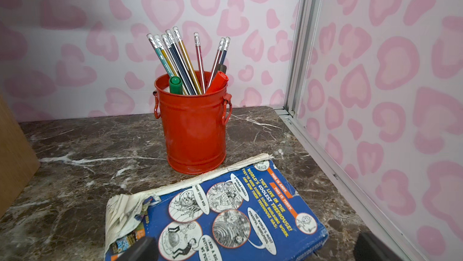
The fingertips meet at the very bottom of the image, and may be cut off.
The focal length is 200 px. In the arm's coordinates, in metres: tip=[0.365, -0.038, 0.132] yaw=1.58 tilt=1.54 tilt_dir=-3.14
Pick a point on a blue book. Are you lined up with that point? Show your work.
Blue book: pixel (231, 232)
Spot straight below the gripper: below the image
Gap right in the image ≈ -0.020 m
Gap up in the image ≈ 0.074 m
Image right, in the arm's axes = (cos(yaw), sin(yaw)) = (cos(1.58), sin(1.58)) = (-0.009, 1.000)
Image up, in the arm's axes = (-sin(yaw), cos(yaw)) = (-1.000, -0.009)
Move = gap right · image right + gap up · image up = -0.020 · (-0.009, 1.000) + 0.074 · (-1.000, -0.009) = (-0.074, -0.021) m
Goal = tip + move = (0.365, -0.038) + (-0.074, -0.021) = (0.291, -0.059) m
Length of the move = √((-0.074)² + (-0.021)²) = 0.077 m
Lined up (within 0.02 m)? 0.077 ≥ 0.02, so no
